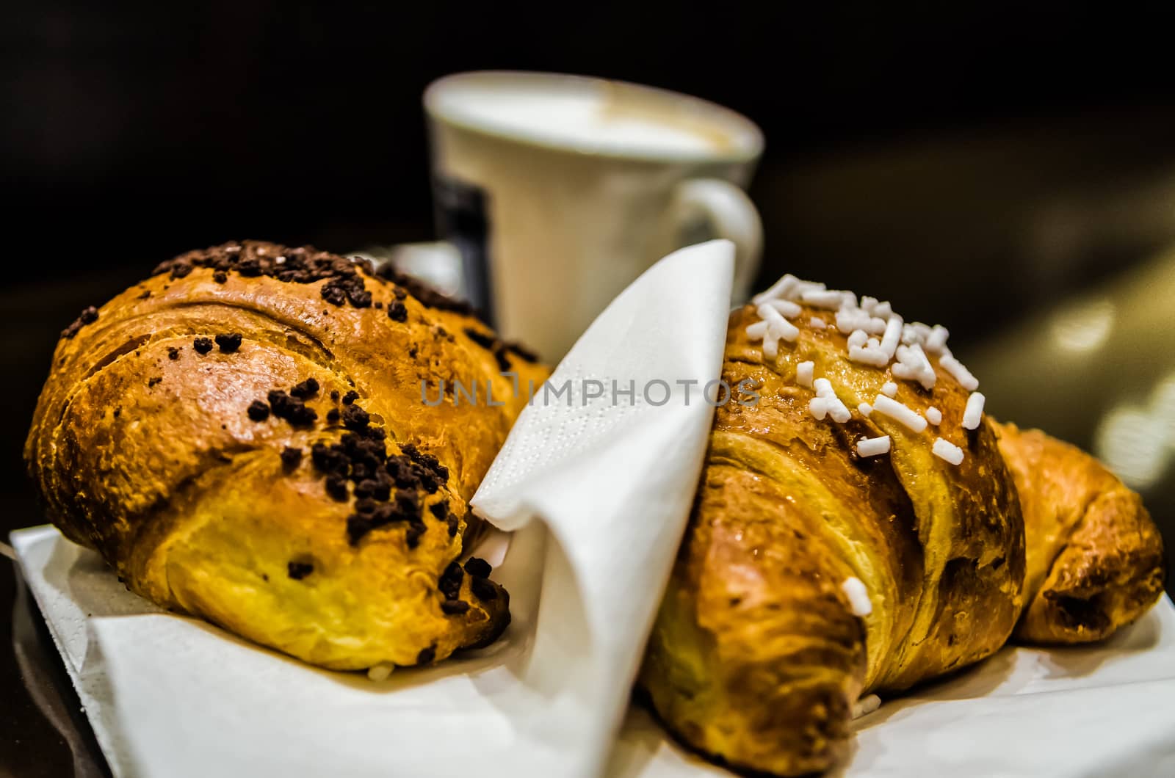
Q: the croissant at (282, 451) how wide
A rough figure will do.
A: 70 mm
Q: the white coffee cup how wide
A rough figure will do.
A: 85 mm
Q: the cup handle how wide
A rough figure will do.
A: 22 mm
Q: Measure longest side of the milk foam. A rough figure will do.
A: 91 mm
